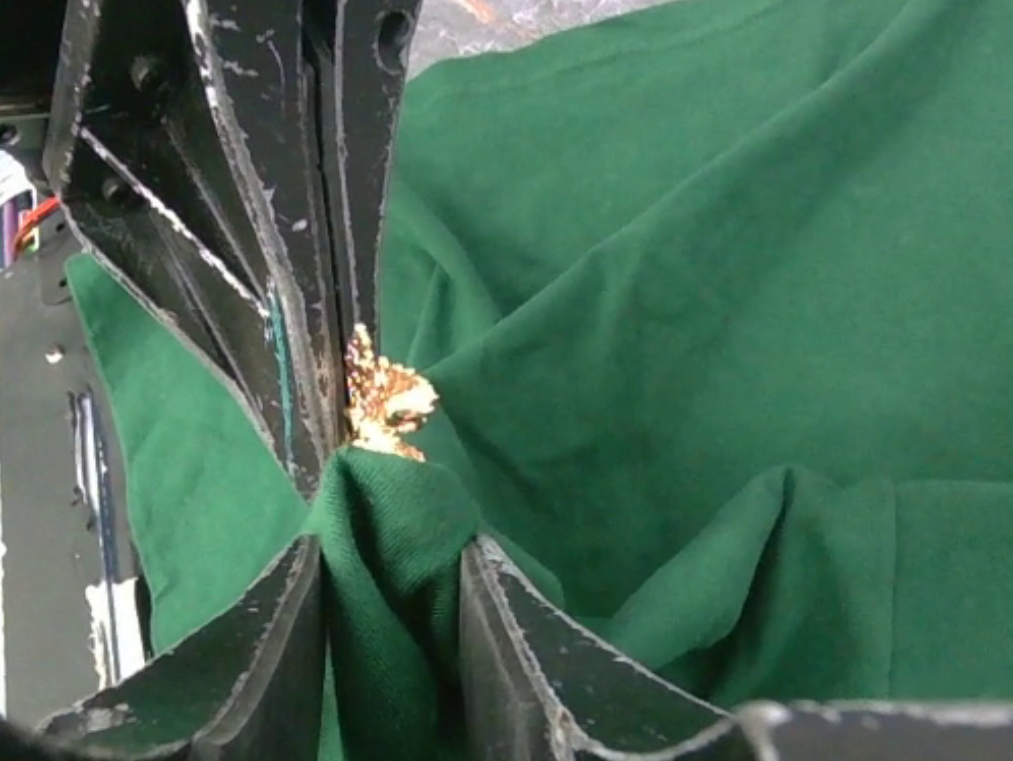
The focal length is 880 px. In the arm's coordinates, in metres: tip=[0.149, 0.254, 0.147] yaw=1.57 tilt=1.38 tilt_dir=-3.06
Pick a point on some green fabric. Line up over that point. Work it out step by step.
Green fabric: pixel (780, 208)
Spot straight below the gripper: (391, 549)
Gap right in the image ~ 0.087 m
Gap up in the image ~ 0.152 m
Image right, in the arm's axes = (cos(yaw), sin(yaw)) = (cos(1.57), sin(1.57)) = (0.001, 1.000)
Image up, in the arm's axes = (-sin(yaw), cos(yaw)) = (-1.000, 0.001)
Move = gap right * image right + gap up * image up = 0.087 * (0.001, 1.000) + 0.152 * (-1.000, 0.001) = (-0.152, 0.087) m
New position = tip + move = (0.149, 0.254) + (-0.152, 0.087) = (-0.003, 0.341) m
Length of the move = sqrt((-0.152)**2 + 0.087**2) = 0.175 m
Lined up before moving (within 0.02 m)? 0.175 >= 0.02, so no
